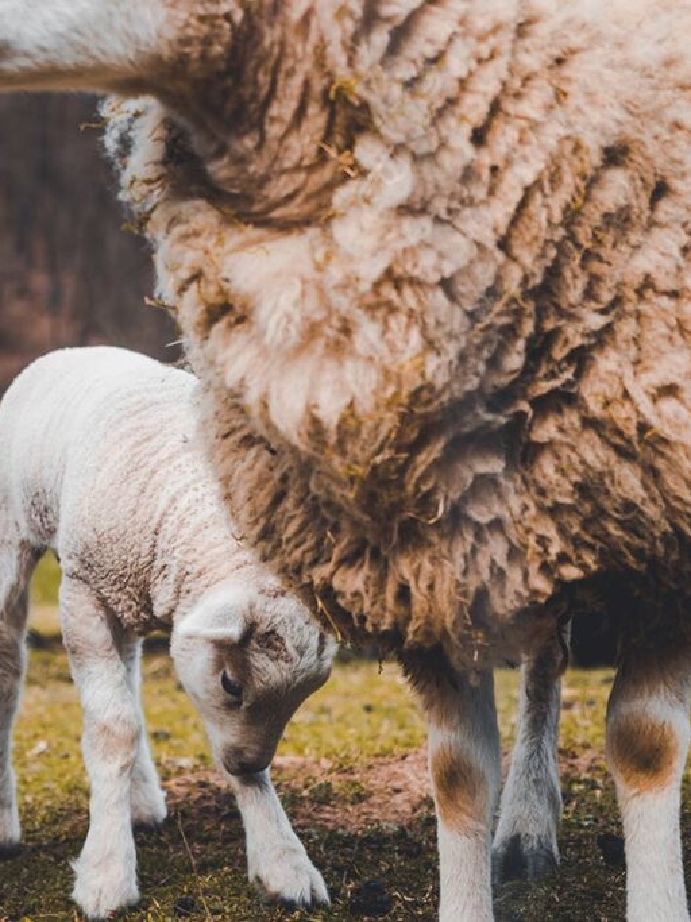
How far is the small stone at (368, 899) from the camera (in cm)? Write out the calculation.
Opposite edges: (348, 901), (393, 901)
Actual span ≈ 11.7 cm
Span in pixels = 393 - 348 = 45 px
Focal length ≈ 1430 px
Distance from the camera = focal length · actual span / span in pixels = 1430 · 11.7 / 45 = 371.8 cm
